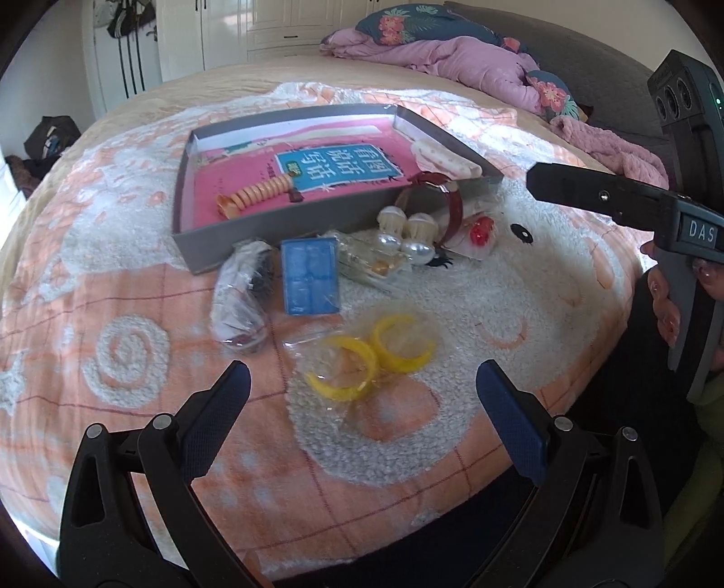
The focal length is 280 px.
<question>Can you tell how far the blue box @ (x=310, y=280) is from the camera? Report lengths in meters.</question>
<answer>0.150</answer>
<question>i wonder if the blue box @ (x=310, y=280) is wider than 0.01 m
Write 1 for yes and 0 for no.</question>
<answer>1</answer>
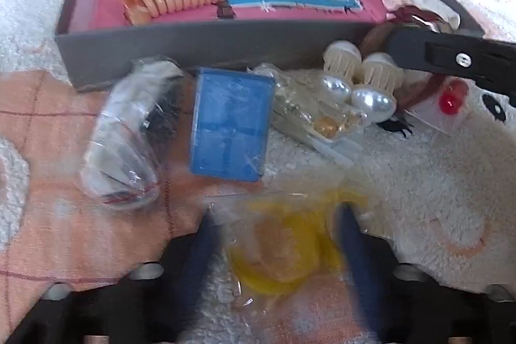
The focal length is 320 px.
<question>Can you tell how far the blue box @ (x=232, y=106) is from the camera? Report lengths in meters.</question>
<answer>0.121</answer>
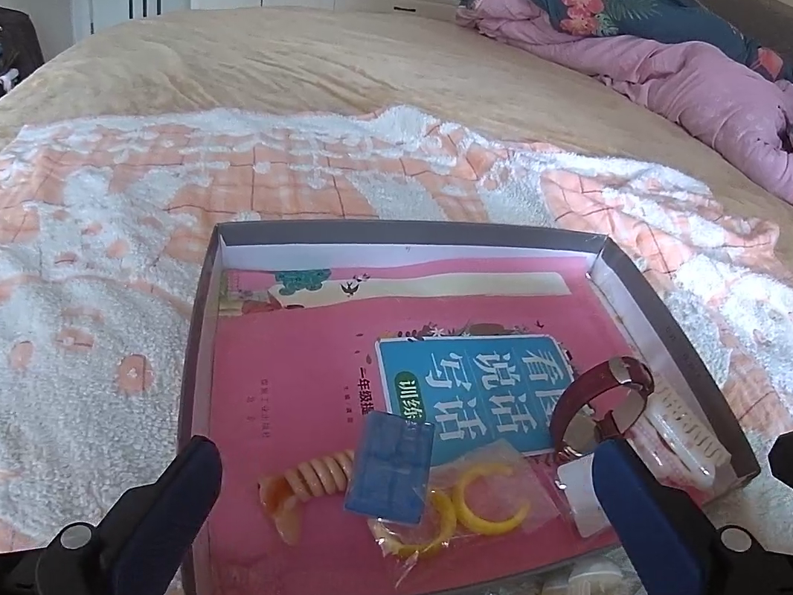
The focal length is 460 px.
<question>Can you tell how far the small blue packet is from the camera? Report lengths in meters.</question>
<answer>0.171</answer>
